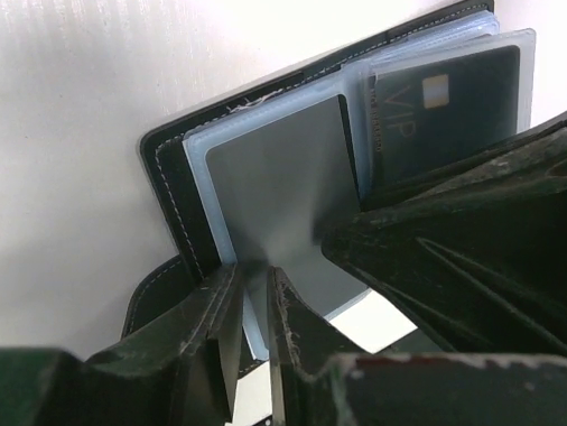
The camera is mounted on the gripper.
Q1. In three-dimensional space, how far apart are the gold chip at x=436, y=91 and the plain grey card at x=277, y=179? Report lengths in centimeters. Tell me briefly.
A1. About 6.5 cm.

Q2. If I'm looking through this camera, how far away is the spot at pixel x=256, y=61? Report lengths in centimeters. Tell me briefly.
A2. About 13.6 cm from the camera.

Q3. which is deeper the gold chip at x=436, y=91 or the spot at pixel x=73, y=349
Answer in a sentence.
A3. The farther one is the gold chip at x=436, y=91.

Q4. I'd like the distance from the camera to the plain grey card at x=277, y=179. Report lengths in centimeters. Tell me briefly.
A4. Close to 14.6 cm.

